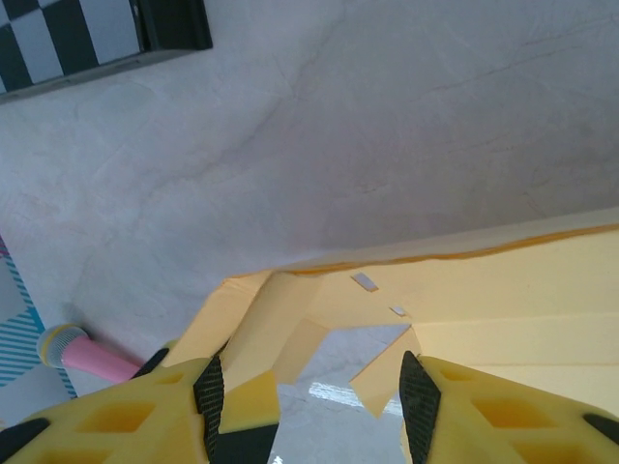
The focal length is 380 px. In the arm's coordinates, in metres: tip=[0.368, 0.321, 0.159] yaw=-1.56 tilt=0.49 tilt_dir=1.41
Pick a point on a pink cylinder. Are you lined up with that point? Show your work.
Pink cylinder: at (82, 355)
Where the gripper would land: (429, 210)
Gap right in the image: about -0.364 m
Gap up in the image: about -0.223 m
Image right, in the arm's axes = (cos(yaw), sin(yaw)) = (cos(-1.56), sin(-1.56)) = (0.011, -1.000)
Image up, in the arm's axes = (-sin(yaw), cos(yaw)) = (1.000, 0.011)
Move = gap right * image right + gap up * image up = -0.364 * (0.011, -1.000) + (-0.223) * (1.000, 0.011) = (-0.227, 0.362) m
Target = tip + move = (0.368, 0.321) + (-0.227, 0.362) = (0.141, 0.683) m
Length of the move = sqrt((-0.227)^2 + 0.362^2) = 0.427 m
Lined up (within 0.02 m)? 0.427 >= 0.02, so no
